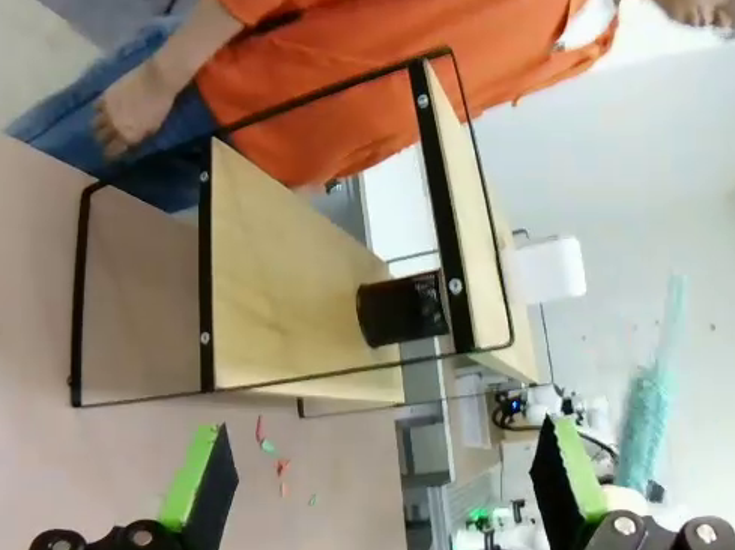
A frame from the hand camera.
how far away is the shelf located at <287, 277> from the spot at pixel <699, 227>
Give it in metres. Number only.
3.51
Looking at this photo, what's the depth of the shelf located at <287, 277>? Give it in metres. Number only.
0.49
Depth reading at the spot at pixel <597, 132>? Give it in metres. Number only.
2.67
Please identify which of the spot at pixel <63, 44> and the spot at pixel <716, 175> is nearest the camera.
spot at pixel <63, 44>
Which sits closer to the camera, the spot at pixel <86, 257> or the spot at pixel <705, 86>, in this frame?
spot at pixel <86, 257>
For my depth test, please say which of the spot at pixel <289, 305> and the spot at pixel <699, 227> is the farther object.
spot at pixel <699, 227>
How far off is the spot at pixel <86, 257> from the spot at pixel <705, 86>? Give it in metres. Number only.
2.90
